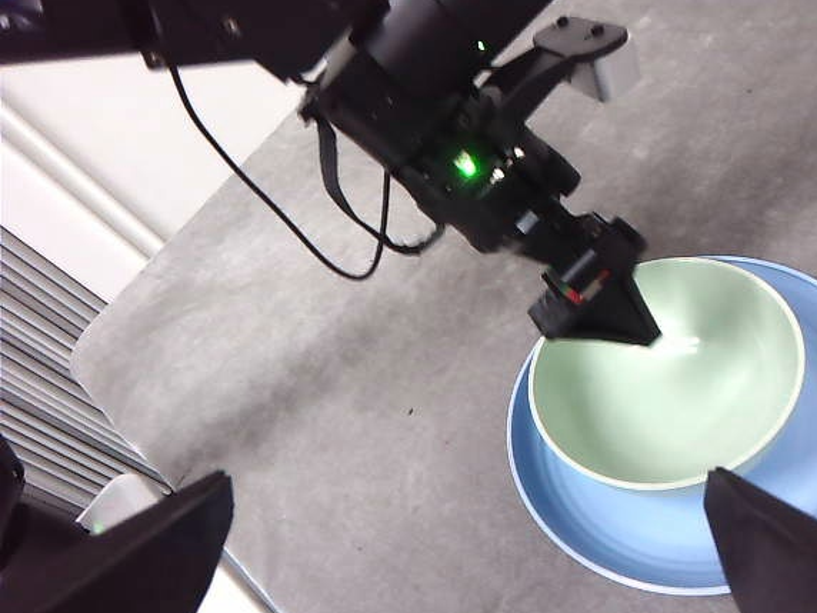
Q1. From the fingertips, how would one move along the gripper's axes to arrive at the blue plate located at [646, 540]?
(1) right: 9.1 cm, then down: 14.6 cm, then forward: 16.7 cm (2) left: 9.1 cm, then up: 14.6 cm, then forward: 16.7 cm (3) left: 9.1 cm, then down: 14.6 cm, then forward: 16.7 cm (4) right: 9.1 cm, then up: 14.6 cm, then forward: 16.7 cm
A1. (1)

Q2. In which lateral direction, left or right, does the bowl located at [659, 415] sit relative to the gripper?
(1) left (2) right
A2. (2)

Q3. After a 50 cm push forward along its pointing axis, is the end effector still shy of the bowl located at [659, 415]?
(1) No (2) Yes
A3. (1)

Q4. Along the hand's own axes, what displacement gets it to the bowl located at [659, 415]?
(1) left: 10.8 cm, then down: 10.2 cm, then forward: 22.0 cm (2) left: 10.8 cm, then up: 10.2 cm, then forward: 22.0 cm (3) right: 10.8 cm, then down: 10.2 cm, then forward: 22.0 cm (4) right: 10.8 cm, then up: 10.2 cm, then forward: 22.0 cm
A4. (3)

